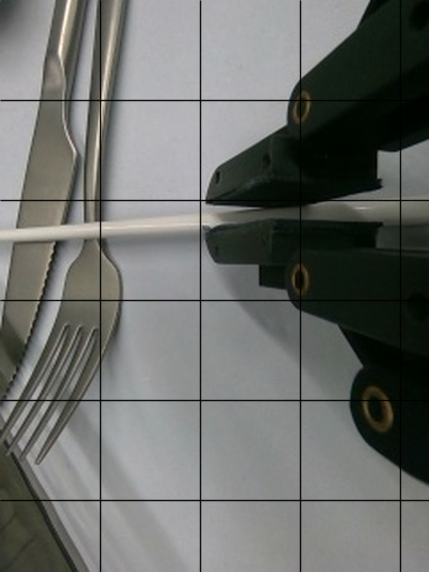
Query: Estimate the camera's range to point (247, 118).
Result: Around 11.2 cm
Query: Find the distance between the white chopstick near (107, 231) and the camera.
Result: Around 12.7 cm
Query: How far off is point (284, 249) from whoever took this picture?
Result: Around 7.5 cm
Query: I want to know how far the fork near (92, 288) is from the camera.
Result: Around 13.1 cm
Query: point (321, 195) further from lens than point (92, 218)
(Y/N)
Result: N
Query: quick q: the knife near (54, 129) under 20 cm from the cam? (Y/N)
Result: Y
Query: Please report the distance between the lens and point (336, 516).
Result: Around 10.4 cm
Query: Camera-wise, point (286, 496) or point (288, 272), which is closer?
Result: Point (288, 272)
